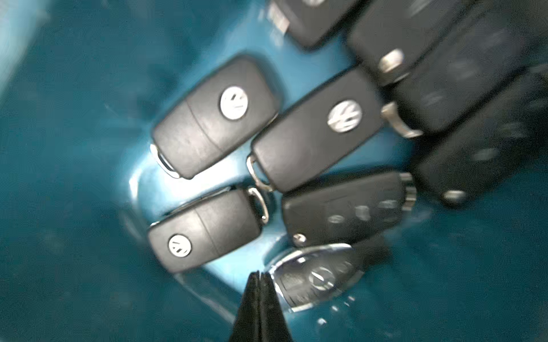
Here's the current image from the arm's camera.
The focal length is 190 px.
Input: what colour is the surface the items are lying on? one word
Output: Blue
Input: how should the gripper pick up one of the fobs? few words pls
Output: Grip gently across its narrow sides
Input: Depth reading at the surface at x=487, y=55?
Output: 0.073 m.
Input: what depth is the silver-edged fob at x=314, y=278 at
Output: 0.102 m.
Input: Taking 0.04 m as the threshold, is the surface at x=330, y=178 beyond it from the camera? Yes or no?
Output: Yes.
Input: Depth to the surface at x=324, y=237, please.
Output: 0.095 m.
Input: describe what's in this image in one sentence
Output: A wrist or gripper camera view of several car key fobs lying in a blue container, with a dark gripper tip at the bottom edge.
